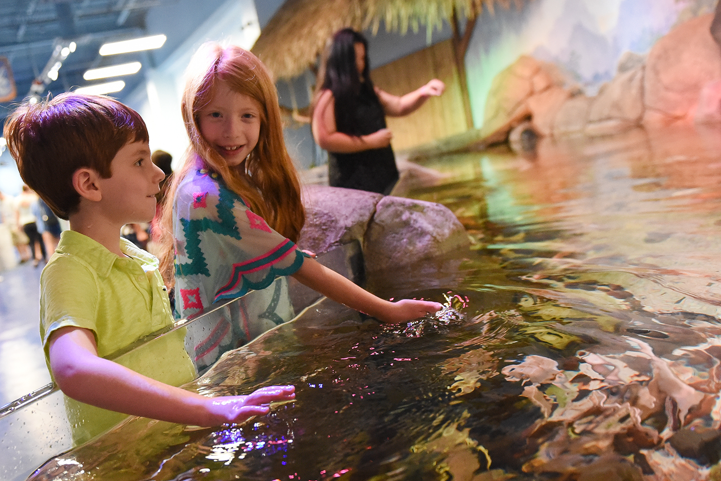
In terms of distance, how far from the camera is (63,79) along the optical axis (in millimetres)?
14410

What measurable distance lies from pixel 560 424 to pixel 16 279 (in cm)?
1065

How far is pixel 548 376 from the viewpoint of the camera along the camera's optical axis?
108cm

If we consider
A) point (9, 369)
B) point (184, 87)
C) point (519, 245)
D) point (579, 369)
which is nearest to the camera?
point (579, 369)

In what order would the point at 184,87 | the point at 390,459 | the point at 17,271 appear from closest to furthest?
the point at 390,459
the point at 184,87
the point at 17,271

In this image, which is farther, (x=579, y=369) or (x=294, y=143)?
(x=294, y=143)

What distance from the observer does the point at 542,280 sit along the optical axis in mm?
1893

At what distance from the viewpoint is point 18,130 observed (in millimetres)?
1183

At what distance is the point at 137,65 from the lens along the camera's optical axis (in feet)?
48.8

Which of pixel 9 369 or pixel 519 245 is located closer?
pixel 519 245

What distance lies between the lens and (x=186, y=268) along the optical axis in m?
1.70

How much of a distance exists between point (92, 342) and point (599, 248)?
183 cm

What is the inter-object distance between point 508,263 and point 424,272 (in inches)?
11.6

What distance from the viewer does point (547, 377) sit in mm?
1079

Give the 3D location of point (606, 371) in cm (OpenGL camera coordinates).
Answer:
(40, -22, -108)

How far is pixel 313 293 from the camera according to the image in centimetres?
179

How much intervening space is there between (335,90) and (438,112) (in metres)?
6.11

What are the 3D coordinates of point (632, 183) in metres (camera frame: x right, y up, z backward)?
(1.58, 0.32, -3.91)

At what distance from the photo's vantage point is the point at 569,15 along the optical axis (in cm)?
745

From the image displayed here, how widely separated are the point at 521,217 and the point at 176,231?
2195mm

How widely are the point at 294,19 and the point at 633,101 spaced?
4.87 meters

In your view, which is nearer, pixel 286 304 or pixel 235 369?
pixel 235 369

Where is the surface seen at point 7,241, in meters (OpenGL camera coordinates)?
(-7.73, 0.00, -13.07)
